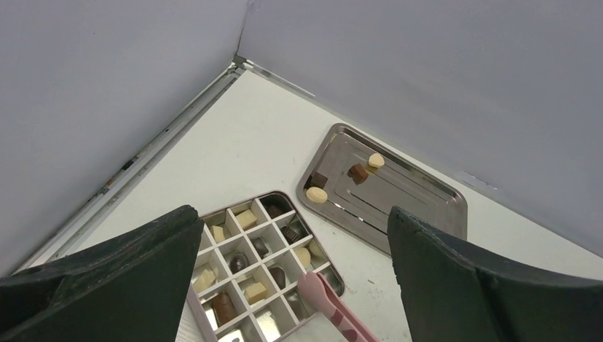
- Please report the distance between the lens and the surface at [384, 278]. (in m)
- Maybe 0.517 metres.
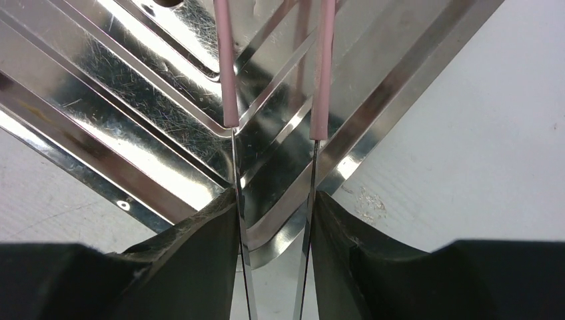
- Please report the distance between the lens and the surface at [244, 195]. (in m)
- Maybe 0.173 metres.
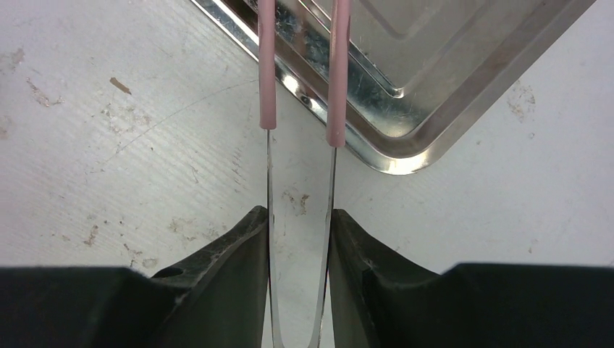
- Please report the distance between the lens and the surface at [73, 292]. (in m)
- Maybe 0.031 metres.
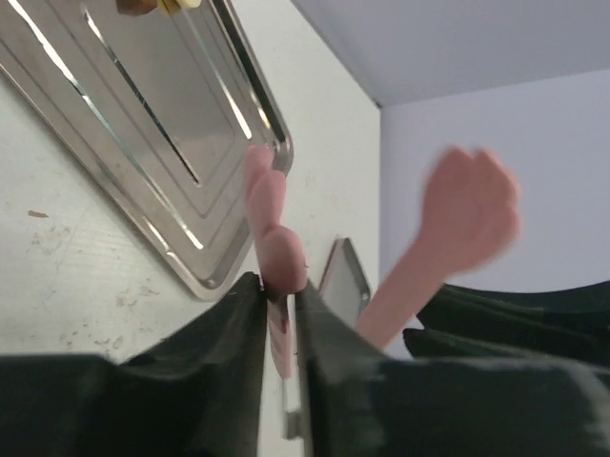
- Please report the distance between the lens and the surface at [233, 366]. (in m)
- Maybe 0.075 metres.
